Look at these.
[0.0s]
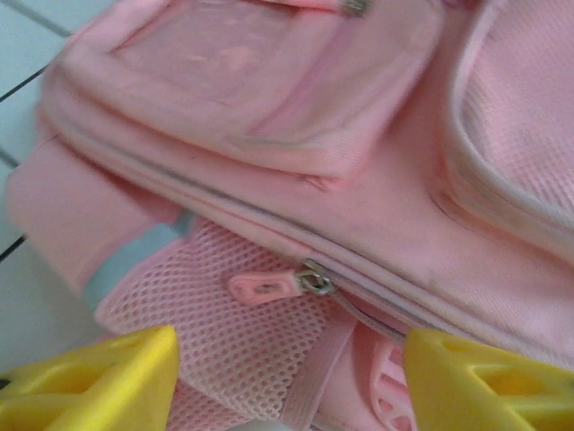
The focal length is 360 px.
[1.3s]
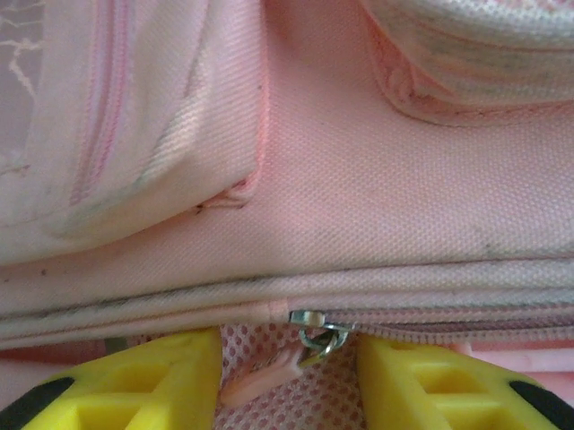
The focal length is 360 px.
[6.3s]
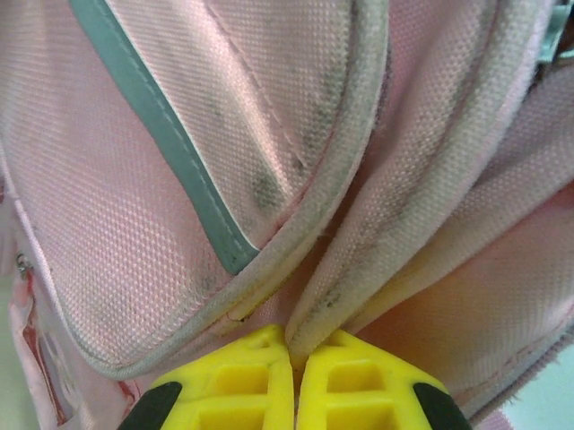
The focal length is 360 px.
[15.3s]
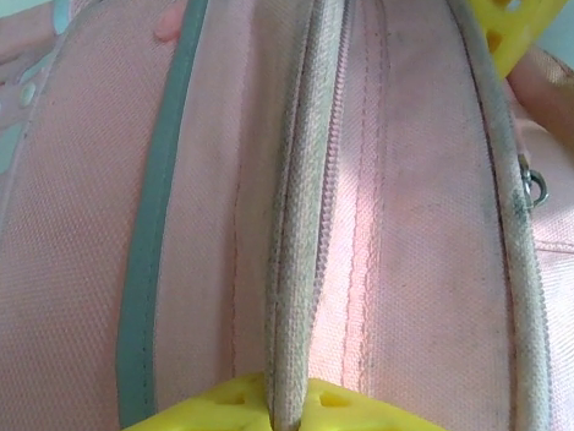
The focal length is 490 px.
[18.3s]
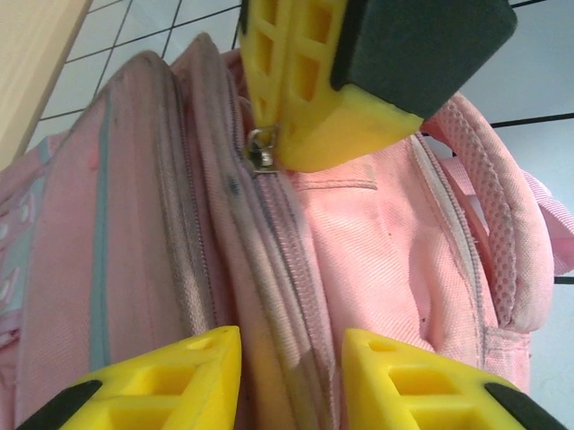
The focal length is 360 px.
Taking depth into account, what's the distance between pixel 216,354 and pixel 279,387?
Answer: roughly 2.2 cm
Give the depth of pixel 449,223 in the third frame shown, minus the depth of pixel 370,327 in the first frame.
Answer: -5.5 cm
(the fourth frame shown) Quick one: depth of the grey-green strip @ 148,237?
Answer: roughly 13.4 cm
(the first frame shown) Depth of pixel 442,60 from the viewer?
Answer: roughly 13.3 cm
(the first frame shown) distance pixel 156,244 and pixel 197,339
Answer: roughly 4.1 cm
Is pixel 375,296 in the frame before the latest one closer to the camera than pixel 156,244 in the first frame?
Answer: yes
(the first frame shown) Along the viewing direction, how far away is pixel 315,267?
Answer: roughly 12.0 cm
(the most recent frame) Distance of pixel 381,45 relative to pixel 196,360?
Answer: roughly 7.4 cm
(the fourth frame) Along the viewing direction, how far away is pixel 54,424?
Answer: roughly 13.0 cm
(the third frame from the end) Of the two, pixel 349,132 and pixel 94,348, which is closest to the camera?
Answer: pixel 349,132
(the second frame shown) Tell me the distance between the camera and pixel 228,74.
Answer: roughly 6.3 cm
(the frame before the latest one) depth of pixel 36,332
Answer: roughly 14.2 cm
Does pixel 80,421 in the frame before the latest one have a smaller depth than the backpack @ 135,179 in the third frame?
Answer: no
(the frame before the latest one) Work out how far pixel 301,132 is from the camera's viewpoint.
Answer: roughly 9.2 cm
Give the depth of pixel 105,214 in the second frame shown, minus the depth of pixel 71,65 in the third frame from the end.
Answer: -4.1 cm
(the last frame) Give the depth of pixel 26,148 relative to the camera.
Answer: roughly 45.8 cm
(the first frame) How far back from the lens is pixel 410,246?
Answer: roughly 11.1 cm
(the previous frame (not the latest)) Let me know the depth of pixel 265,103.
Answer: roughly 11.5 cm
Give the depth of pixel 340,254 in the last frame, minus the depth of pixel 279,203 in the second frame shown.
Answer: 3.5 cm
